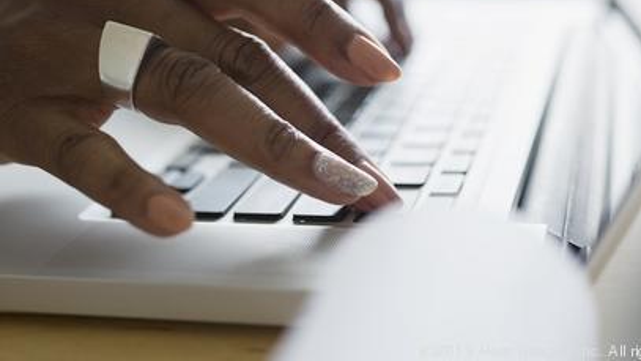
how far the white ring seen at (122, 60) from the keyboard key seen at (221, 193)
In cm, please. Leave out the unit. Answer: 4.1
How far does the camera sit from the white ring? In cm, please. Leave out the unit. Answer: 37.4
distance from camera to the keyboard key seen at (221, 193)? In cm, please. Leave out the unit. Answer: 39.2
I'm wondering how far the spot at pixel (101, 38) is from the spot at pixel (183, 144). In cm, please. Leave out the unit. Answer: 7.3
